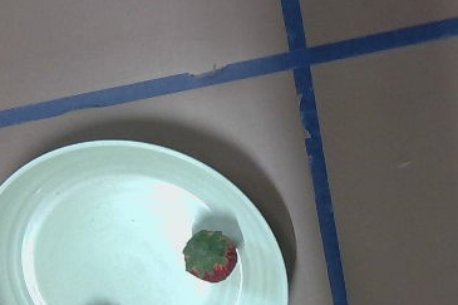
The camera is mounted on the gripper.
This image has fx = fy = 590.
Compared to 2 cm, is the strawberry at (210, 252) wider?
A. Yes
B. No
A

